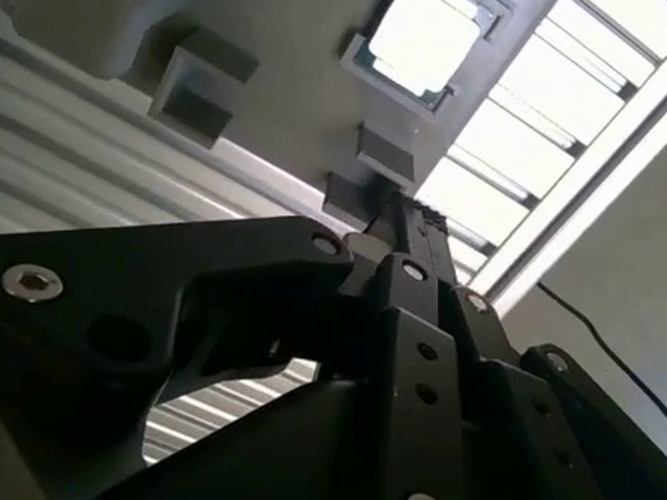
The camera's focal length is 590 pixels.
the surface at <562, 469>-to-surface at <245, 71> depth gap (centimeters): 21.1
farther from viewpoint the surface at <242, 196> vs the surface at <367, 294>: surface at <242, 196>
the surface at <255, 126> camera distance (centimeters): 32.3
the surface at <173, 277> depth (from camera) (centimeters): 8.5
measured distance the surface at <245, 71> to the surface at <242, 196> (centimeters): 8.5
